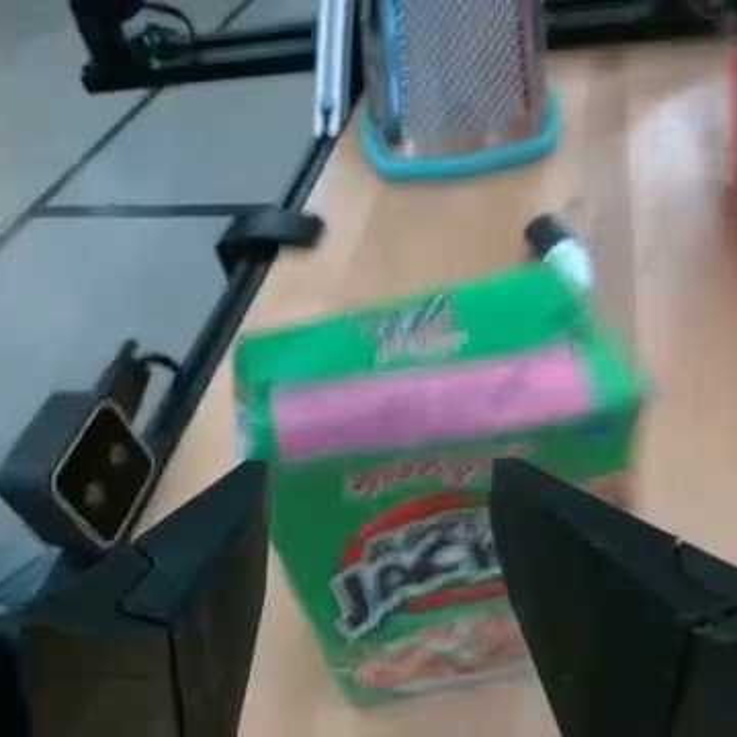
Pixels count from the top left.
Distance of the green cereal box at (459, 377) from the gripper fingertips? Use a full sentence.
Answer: The gap between the jaw tips and the green cereal box is about 0.025 meters.
